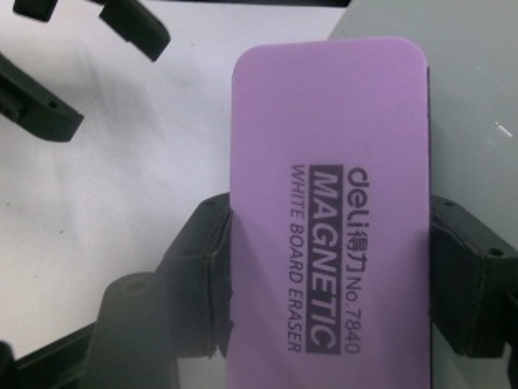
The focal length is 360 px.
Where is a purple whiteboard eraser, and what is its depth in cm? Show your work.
Pixel: (330, 186)
Opposite edges: (234, 217), (429, 217)
Apparent size = 429 - 234 = 195 px
Real size: about 4.5 cm
Distance = focal length * real size / apparent size = 360 * 4.5 / 195 = 8.3 cm
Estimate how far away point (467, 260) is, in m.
0.069
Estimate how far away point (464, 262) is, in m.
0.070
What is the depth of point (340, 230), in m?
0.082
